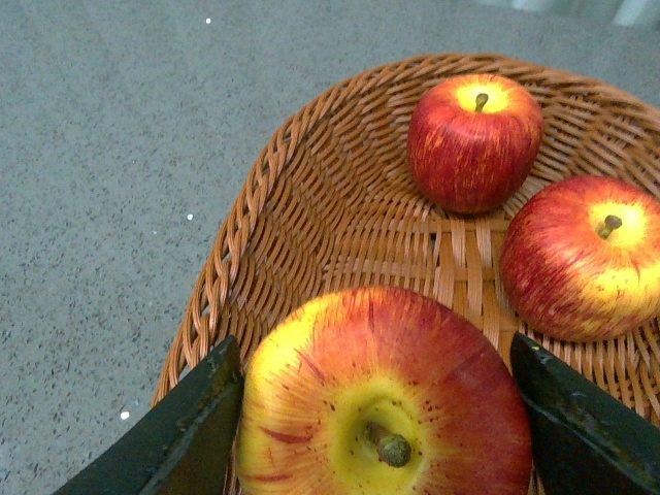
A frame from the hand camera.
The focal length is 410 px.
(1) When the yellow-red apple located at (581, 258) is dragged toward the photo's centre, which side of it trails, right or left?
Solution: right
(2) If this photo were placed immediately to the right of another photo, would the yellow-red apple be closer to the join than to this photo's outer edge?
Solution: no
